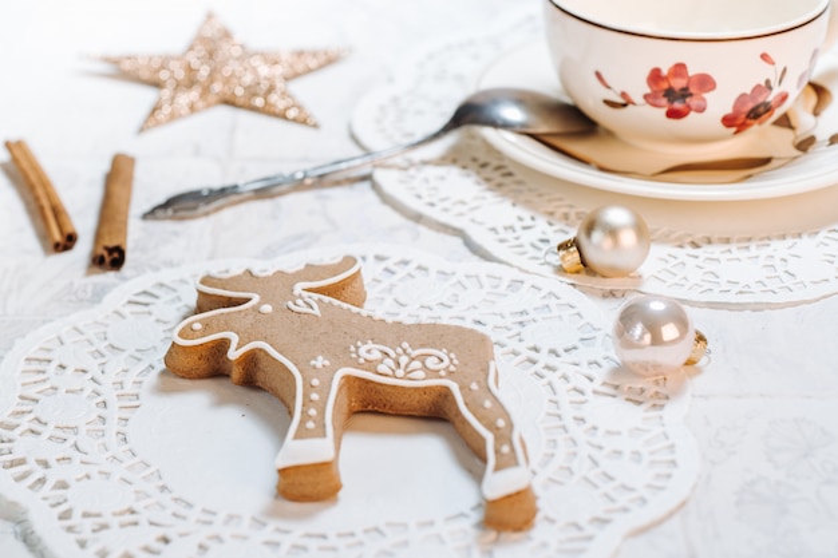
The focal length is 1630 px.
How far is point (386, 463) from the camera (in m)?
0.370
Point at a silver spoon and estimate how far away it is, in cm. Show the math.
Location: (465, 113)
Endpoints: (143, 217), (577, 109)
Apparent span = √((577 − 143)² + (217 − 109)²) = 447 px
Actual span ≈ 13.4 cm
Depth = focal length × actual span / apparent span = 1630 × 13.4 / 447 = 48.9 cm
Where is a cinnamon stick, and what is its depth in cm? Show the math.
Location: (114, 216)
Endpoints: (107, 269), (122, 154)
Apparent span = √((122 − 107)² + (269 − 154)²) = 116 px
Actual span ≈ 3.3 cm
Depth = focal length × actual span / apparent span = 1630 × 3.3 / 116 = 46.4 cm
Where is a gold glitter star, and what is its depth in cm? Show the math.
Location: (224, 75)
Endpoints: (103, 59), (342, 56)
Apparent span = √((342 − 103)² + (59 − 56)²) = 239 px
Actual span ≈ 8.0 cm
Depth = focal length × actual span / apparent span = 1630 × 8.0 / 239 = 54.6 cm
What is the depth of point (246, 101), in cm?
53.4
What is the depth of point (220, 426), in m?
0.383
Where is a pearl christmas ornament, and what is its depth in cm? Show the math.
Location: (656, 336)
Endpoints: (615, 324), (706, 351)
Apparent span = √((706 − 615)² + (351 − 324)²) = 95 px
Actual span ≈ 2.3 cm
Depth = focal length × actual span / apparent span = 1630 × 2.3 / 95 = 39.5 cm
